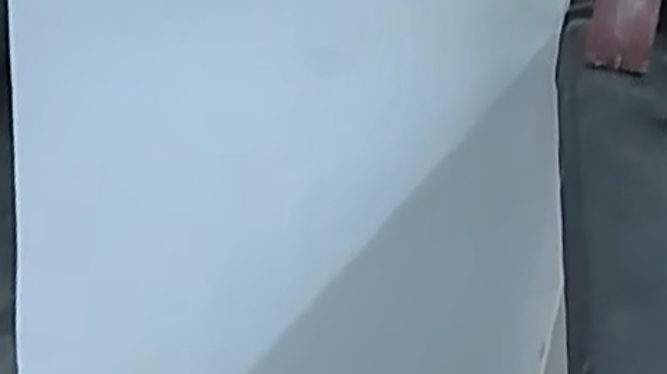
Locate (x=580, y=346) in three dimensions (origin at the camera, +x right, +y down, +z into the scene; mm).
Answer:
(125, 81, 527)

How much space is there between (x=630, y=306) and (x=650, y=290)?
0.023 m

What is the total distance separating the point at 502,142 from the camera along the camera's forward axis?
1.041 meters

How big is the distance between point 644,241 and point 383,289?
0.647 m

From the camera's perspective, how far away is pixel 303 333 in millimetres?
1297

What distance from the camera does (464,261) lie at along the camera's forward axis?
118.2cm

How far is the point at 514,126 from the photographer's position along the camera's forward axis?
102.9 centimetres

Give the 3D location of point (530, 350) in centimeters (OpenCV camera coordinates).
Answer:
(23.2, 19.2, 122.4)

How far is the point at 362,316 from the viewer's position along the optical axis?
1.266 m

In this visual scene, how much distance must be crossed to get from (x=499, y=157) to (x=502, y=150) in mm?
12

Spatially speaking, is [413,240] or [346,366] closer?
[413,240]

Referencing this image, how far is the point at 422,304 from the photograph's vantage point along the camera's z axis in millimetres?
1228

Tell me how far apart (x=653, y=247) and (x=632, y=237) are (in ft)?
0.049

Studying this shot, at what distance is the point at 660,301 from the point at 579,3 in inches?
19.01

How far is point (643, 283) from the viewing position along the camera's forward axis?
565 millimetres

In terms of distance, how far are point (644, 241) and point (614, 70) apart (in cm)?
27.7

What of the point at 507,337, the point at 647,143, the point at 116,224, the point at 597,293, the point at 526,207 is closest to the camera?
the point at 597,293

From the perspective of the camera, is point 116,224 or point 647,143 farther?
point 116,224

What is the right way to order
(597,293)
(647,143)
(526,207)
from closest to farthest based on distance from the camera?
(597,293) < (647,143) < (526,207)

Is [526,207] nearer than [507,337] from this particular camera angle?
Yes

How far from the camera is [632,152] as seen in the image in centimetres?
72.2

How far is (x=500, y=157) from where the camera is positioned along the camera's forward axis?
3.473 feet

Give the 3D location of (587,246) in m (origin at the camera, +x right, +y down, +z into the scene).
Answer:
(0.150, 0.035, 0.612)
